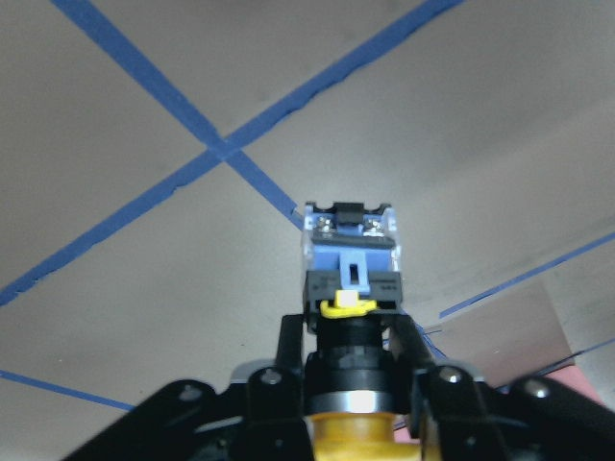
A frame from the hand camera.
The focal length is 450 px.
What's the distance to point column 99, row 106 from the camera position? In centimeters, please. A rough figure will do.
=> 18 centimeters
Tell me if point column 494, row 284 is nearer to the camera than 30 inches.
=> yes
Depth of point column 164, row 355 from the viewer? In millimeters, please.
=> 360 millimeters
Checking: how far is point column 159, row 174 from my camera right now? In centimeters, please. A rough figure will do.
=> 21 centimeters
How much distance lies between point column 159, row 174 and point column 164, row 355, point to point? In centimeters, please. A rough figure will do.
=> 20 centimeters
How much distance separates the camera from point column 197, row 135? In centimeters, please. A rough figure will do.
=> 20 centimeters
